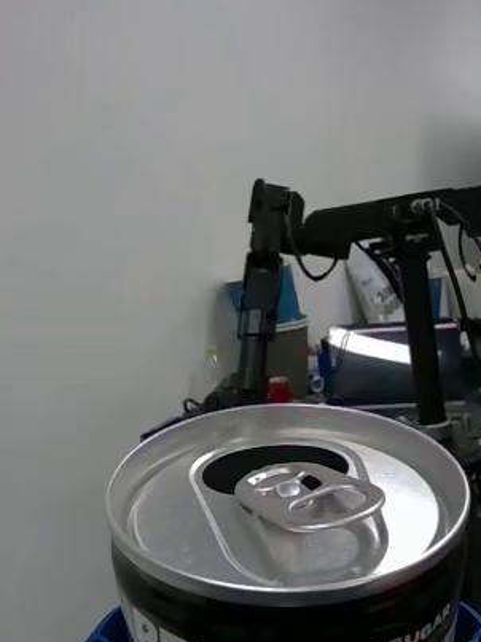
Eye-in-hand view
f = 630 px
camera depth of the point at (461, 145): 3.24 metres.
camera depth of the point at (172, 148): 1.73 metres.
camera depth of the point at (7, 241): 1.37 metres.
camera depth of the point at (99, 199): 1.54 metres.
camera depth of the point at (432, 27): 2.94 metres.
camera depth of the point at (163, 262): 1.70 metres.
